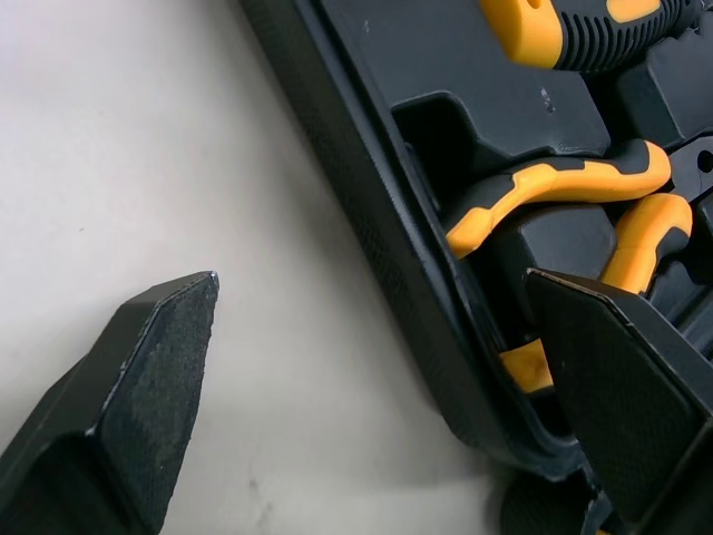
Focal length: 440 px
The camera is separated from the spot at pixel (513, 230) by 10.5 centimeters.
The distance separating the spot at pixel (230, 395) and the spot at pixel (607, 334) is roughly 7.5 centimeters.
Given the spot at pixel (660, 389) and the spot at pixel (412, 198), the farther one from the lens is the spot at pixel (412, 198).
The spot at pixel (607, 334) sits 7.0 centimeters from the camera.
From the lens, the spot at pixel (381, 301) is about 11.4 centimeters away.
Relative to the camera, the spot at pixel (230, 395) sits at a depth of 9.6 centimeters.
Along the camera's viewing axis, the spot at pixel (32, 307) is 8.5 centimeters out.
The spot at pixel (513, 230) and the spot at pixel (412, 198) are 3.0 centimeters apart.
